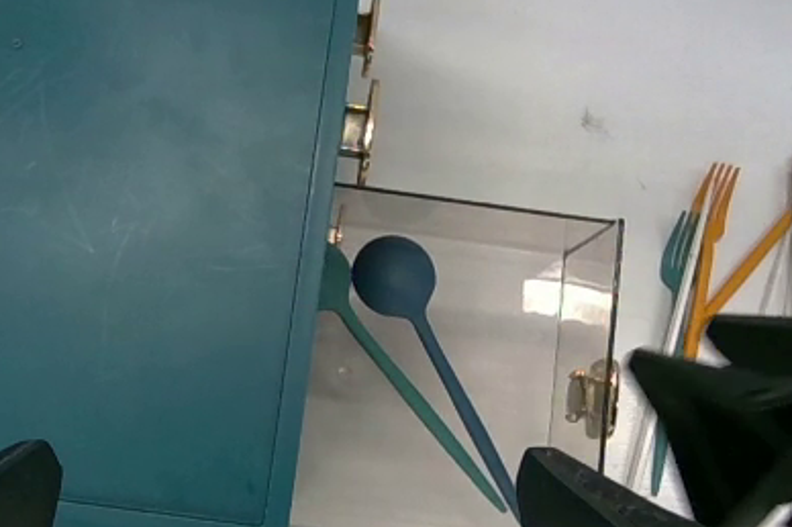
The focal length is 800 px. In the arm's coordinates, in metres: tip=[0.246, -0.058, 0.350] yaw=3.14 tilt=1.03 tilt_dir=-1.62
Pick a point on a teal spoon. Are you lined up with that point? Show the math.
Teal spoon: at (413, 397)
Where the gripper would land, going straight down: (277, 471)
Error right in the picture ~ 0.070 m
Error up in the picture ~ 0.039 m
Picture right, in the arm's axes = (cos(yaw), sin(yaw)) = (cos(3.14), sin(3.14)) = (-1.000, 0.002)
Picture up, in the arm's axes = (-sin(yaw), cos(yaw)) = (-0.002, -1.000)
Move = error right * picture right + error up * picture up = 0.070 * (-1.000, 0.002) + 0.039 * (-0.002, -1.000) = (-0.070, -0.039) m
New position = tip + move = (0.246, -0.058) + (-0.070, -0.039) = (0.176, -0.097) m
Length of the move = sqrt((-0.070)**2 + (-0.039)**2) = 0.080 m
Lined up (within 0.02 m)? 0.080 >= 0.02, so no
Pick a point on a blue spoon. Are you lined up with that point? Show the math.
Blue spoon: at (394, 276)
Where the gripper would land, going straight down: (277, 471)
Error right in the picture ~ 0.060 m
Error up in the picture ~ 0.098 m
Picture right, in the arm's axes = (cos(yaw), sin(yaw)) = (cos(3.14), sin(3.14)) = (-1.000, 0.002)
Picture up, in the arm's axes = (-sin(yaw), cos(yaw)) = (-0.002, -1.000)
Move = error right * picture right + error up * picture up = 0.060 * (-1.000, 0.002) + 0.098 * (-0.002, -1.000) = (-0.060, -0.098) m
New position = tip + move = (0.246, -0.058) + (-0.060, -0.098) = (0.186, -0.156) m
Length of the move = sqrt((-0.060)**2 + (-0.098)**2) = 0.115 m
Lined up (within 0.02 m)? 0.115 >= 0.02, so no
